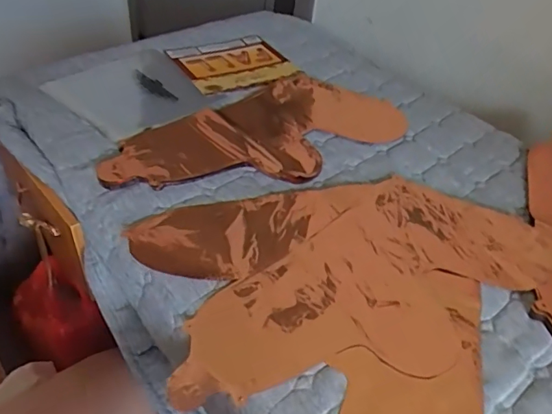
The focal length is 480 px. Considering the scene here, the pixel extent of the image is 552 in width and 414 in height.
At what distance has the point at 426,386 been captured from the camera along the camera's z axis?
17.04 inches

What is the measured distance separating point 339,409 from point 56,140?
18.60 inches

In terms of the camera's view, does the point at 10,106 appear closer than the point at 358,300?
No

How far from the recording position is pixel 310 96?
78.0cm

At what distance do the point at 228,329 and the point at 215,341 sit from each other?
16 mm

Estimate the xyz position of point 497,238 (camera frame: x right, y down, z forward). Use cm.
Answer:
(26.7, 3.8, 57.9)

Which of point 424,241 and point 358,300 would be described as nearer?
point 358,300

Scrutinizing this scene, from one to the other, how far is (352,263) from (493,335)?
158 mm

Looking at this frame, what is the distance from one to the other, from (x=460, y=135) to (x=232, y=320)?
1.559ft

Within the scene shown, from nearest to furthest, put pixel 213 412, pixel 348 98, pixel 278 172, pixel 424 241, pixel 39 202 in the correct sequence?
1. pixel 213 412
2. pixel 424 241
3. pixel 278 172
4. pixel 39 202
5. pixel 348 98

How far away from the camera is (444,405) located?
16.56 inches

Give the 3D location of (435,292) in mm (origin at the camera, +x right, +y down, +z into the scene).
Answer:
(169, 91, 507)

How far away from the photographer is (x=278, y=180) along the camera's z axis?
620 mm

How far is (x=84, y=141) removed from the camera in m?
0.62

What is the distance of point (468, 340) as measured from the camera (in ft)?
1.55

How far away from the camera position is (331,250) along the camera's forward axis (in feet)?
1.78

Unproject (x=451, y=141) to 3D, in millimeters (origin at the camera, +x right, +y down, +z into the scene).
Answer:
(265, -99, 726)

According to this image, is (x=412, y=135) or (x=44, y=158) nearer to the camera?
(x=44, y=158)

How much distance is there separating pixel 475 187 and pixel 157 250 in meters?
0.43

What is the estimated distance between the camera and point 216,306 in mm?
479

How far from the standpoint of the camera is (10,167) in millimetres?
757

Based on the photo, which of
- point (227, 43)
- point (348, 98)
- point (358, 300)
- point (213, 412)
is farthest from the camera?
point (227, 43)

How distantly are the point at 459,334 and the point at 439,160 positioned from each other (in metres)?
0.29
